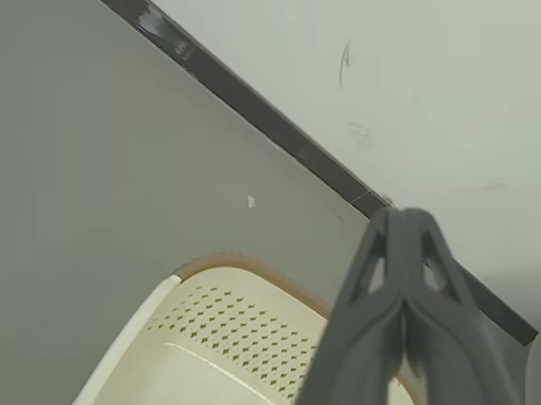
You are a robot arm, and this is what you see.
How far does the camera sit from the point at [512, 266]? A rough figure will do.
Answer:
roughly 0.75 m
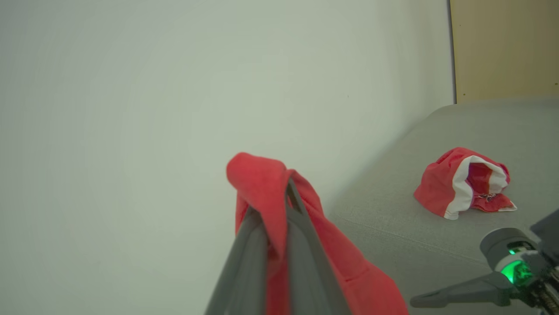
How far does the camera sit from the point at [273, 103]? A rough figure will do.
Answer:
roughly 0.61 m
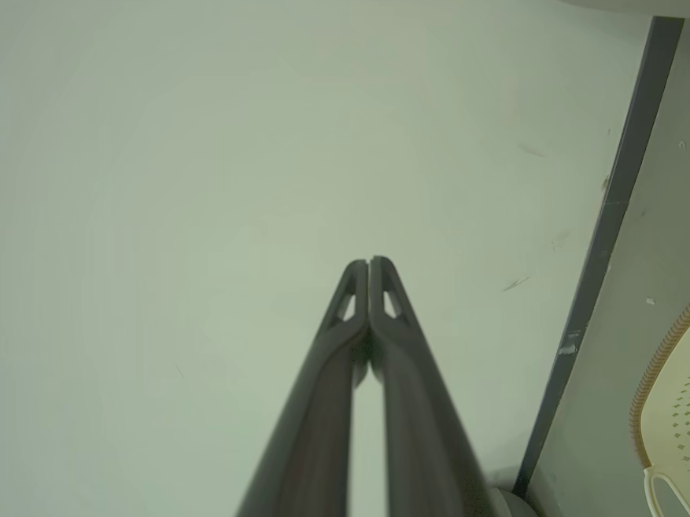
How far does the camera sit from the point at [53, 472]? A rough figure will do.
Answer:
roughly 0.90 m
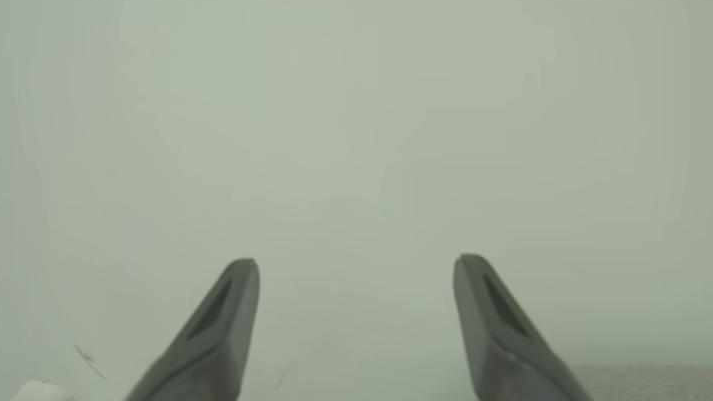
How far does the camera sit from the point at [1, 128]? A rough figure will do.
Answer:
roughly 0.49 m
